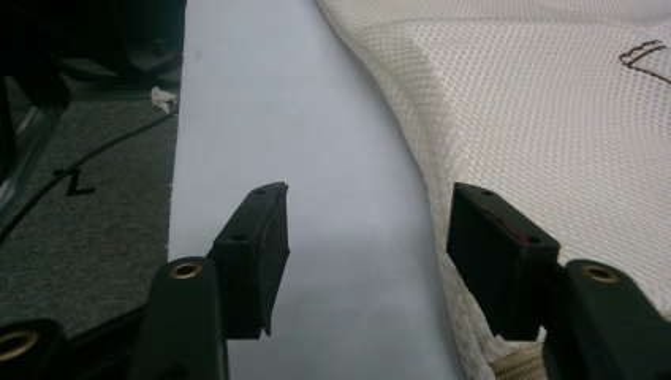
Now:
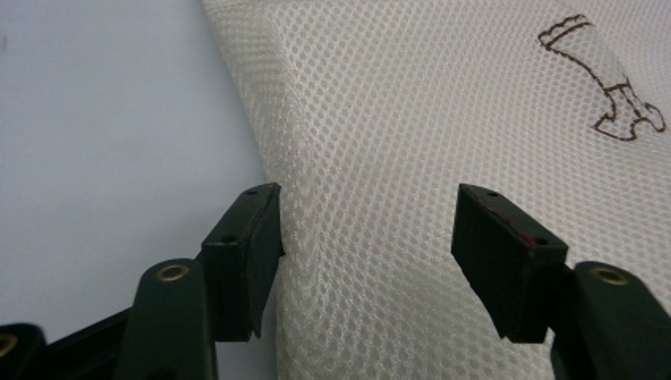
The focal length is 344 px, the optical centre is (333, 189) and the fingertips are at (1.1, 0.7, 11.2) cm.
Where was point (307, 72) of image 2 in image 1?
[445, 74]
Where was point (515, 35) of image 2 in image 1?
[599, 55]
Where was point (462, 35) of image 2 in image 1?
[555, 52]
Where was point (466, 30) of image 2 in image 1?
[558, 49]
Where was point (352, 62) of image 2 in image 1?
[474, 68]
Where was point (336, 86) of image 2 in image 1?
[467, 86]
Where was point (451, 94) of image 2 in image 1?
[549, 97]
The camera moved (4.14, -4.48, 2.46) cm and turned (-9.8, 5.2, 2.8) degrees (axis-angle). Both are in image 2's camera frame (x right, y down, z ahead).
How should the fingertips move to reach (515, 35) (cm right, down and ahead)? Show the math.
Same point in image 1: (599, 55)
Lens distortion: small
Corrected for the turn = (599, 55) rotated by (9.8, -5.2, -2.8) degrees = (564, -20)
Parallax in y = -20 - 35 = -55 px
Pixels from centre = -20 - 189 = -209 px
Depth = (focal length * move down - pixels from centre * move ahead) / parallax = (344 * (-4.48) - (-209) * 2.46) / (-55) = (-1541.12 - (-514.14)) / (-55) = -1026.98 / (-55) = 18.7 cm
Right of the camera ~ 10.0 cm
Down from the camera ~ -8.5 cm
Offset = (right, down, depth) - fingertips = (10.0, -8.5, 18.7) - (1.1, 0.7, 11.2) = (8.9, -9.2, 7.5) cm
Would the fingertips close on that exact spot? no
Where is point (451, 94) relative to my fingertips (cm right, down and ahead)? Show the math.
Same point in image 1: (549, 97)
Lens distortion: small
Corrected for the turn = (549, 97) rotated by (9.8, -5.2, -2.8) degrees = (514, 27)
Parallax in y = 27 - 94 = -67 px
Pixels from centre = 27 - 189 = -162 px
Depth = (focal length * move down - pixels from centre * move ahead) / parallax = (344 * (-4.48) - (-162) * 2.46) / (-67) = (-1541.12 - (-398.52)) / (-67) = -1142.6 / (-67) = 17.1 cm
Right of the camera = (x - centre x) * depth / focal length = (451 - 333) * 17.1 / 344 = 5.9 cm
Down from the camera = (y - centre y) * depth / focal length = (94 - 189) * 17.1 / 344 = -4.7 cm
Offset = (right, down, depth) - fingertips = (5.9, -4.7, 17.1) - (1.1, 0.7, 11.2) = (4.8, -5.4, 5.9) cm
Would the fingertips close on that exact spot? no
